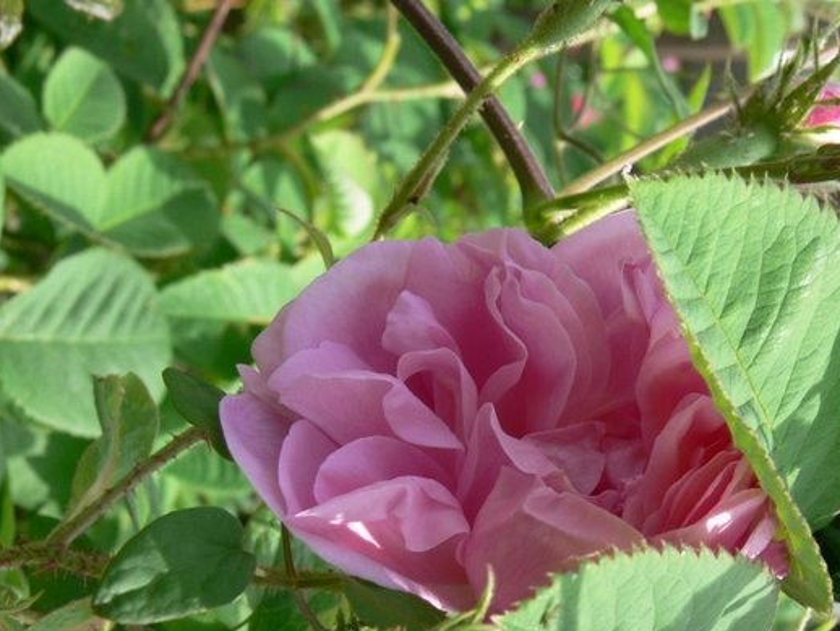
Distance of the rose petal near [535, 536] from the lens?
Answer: about 0.246 metres
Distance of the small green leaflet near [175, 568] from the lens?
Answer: about 0.282 metres
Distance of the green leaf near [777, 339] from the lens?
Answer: about 0.242 metres
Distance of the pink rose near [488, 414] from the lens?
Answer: about 0.258 metres
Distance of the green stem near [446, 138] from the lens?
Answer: about 0.302 metres
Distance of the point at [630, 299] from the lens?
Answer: about 0.262 metres
